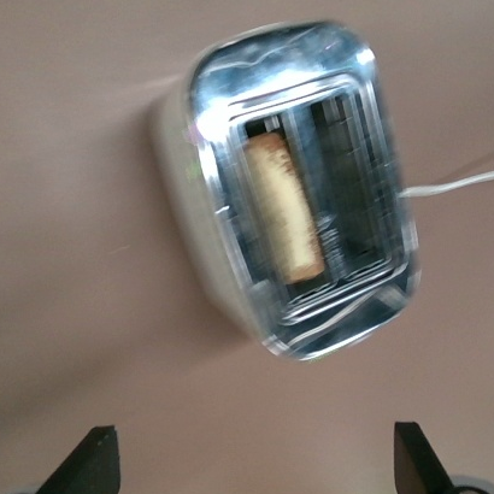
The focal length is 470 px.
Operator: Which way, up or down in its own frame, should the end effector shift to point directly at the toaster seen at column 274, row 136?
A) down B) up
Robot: B
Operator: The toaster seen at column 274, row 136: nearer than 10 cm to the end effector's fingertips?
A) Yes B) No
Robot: B
